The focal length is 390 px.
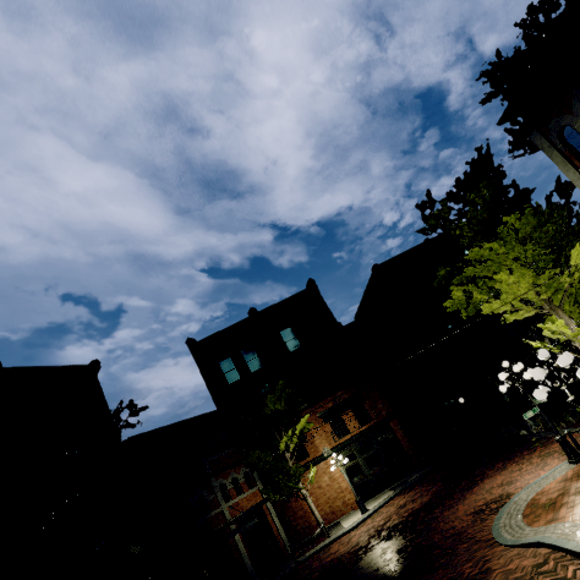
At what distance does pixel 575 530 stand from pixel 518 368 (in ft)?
17.6

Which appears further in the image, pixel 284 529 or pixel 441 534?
pixel 284 529

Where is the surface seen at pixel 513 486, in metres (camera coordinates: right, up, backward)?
(7.96, -7.03, -13.30)

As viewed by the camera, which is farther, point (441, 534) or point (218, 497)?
point (218, 497)

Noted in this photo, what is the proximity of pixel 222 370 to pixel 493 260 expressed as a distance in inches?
813

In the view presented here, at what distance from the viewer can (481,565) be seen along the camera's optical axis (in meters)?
9.25

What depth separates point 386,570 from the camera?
12.4m

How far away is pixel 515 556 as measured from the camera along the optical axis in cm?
881

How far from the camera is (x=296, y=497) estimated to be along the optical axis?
896 inches

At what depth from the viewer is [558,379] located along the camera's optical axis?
7750 millimetres

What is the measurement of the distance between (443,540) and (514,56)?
19.2 meters

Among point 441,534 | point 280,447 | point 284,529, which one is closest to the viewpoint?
point 441,534

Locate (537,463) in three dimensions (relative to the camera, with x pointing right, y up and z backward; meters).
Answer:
(9.40, -6.60, -14.18)

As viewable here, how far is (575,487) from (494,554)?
3.07m

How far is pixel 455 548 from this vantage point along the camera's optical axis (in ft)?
36.3

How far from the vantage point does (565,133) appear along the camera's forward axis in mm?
10697

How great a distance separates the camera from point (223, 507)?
21.8m

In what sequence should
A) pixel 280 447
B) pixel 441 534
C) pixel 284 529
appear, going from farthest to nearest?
pixel 284 529 > pixel 280 447 > pixel 441 534

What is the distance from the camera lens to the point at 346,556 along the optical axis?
16.3 m

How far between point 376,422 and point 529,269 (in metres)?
17.5

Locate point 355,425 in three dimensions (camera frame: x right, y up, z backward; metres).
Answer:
(4.55, -9.45, -26.42)

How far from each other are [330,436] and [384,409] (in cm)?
419
